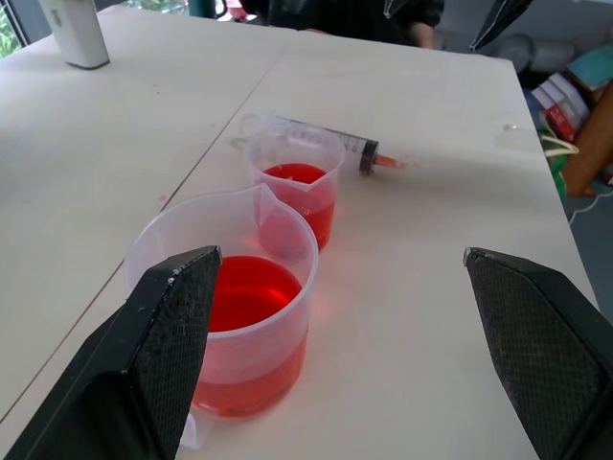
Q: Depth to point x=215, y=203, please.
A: 22.2 cm
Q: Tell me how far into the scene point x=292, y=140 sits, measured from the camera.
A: 32.4 cm
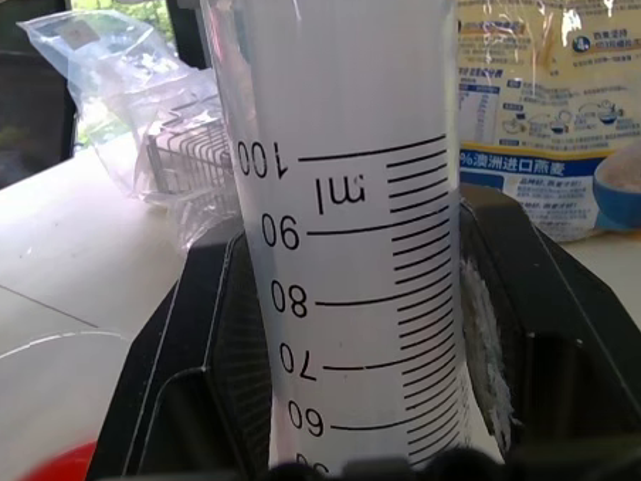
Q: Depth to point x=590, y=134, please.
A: 34.9 cm
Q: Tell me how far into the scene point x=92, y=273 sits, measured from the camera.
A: 42.6 cm
